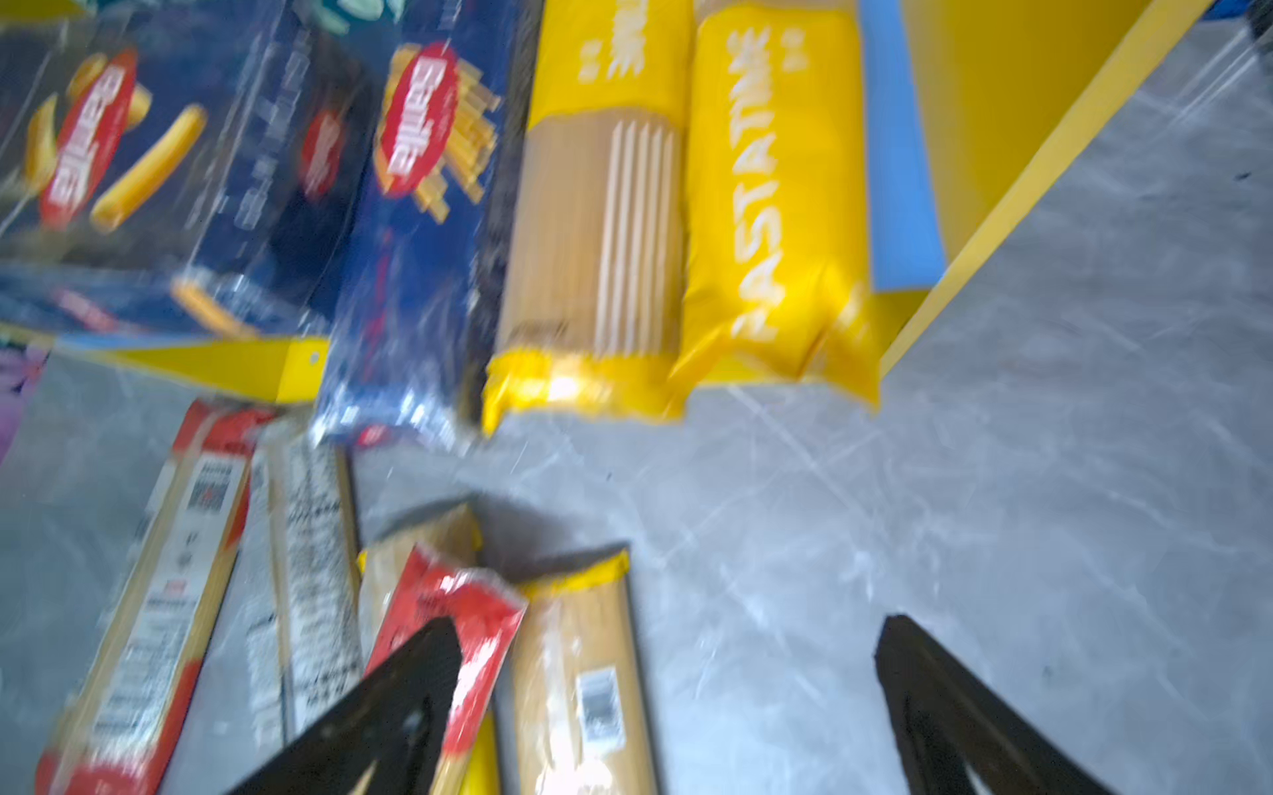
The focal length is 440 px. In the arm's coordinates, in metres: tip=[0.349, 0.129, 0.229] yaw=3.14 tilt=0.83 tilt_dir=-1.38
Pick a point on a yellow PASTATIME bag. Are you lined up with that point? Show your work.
Yellow PASTATIME bag: pixel (776, 167)
Spot straight below the gripper: (730, 578)
Gap right in the picture ≈ 0.036 m
Gap up in the picture ≈ 0.132 m
Picture right, in the arm's axes = (cos(yaw), sin(yaw)) = (cos(3.14), sin(3.14)) = (-1.000, 0.002)
Picture up, in the arm's axes = (-sin(yaw), cos(yaw)) = (-0.002, -1.000)
Move = gap right · picture right + gap up · picture up = 0.036 · (-1.000, 0.002) + 0.132 · (-0.002, -1.000) = (-0.036, -0.132) m
Target = tip + move = (0.349, 0.129) + (-0.036, -0.132) = (0.313, -0.003) m
Distance to move = √((-0.036)² + (-0.132)²) = 0.137 m
Lined up (within 0.02 m)? 0.137 ≥ 0.02, so no
